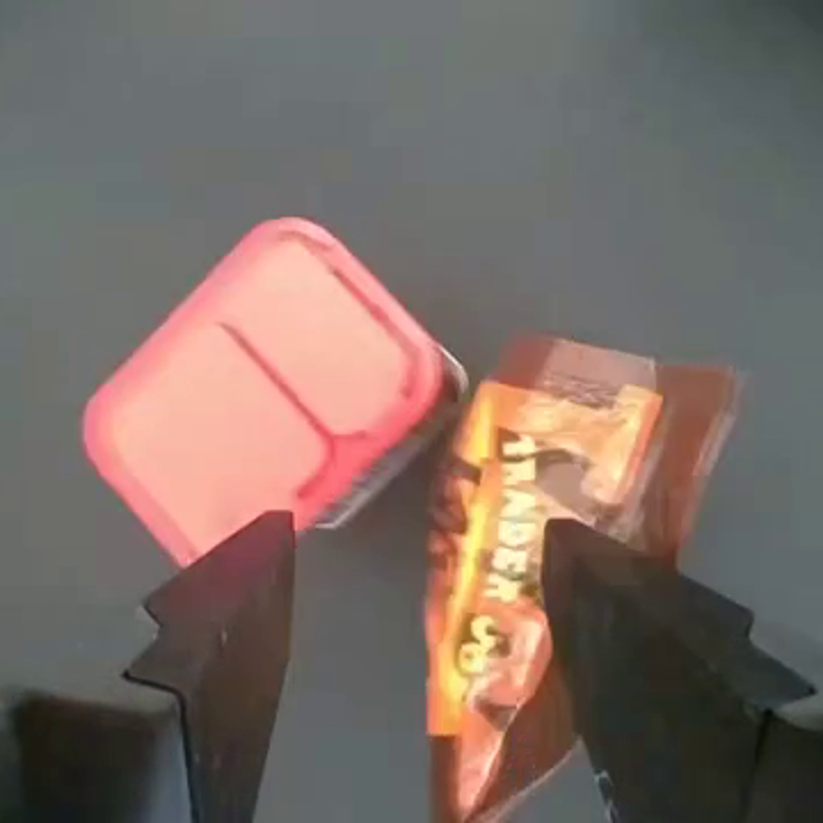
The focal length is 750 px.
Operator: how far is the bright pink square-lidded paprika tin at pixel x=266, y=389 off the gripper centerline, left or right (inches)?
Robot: left by 1.1 inches
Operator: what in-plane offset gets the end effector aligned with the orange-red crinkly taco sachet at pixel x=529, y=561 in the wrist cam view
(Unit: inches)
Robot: right by 0.7 inches, down by 0.2 inches
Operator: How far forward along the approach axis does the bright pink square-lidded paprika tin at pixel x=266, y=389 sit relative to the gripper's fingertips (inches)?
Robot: 1.6 inches
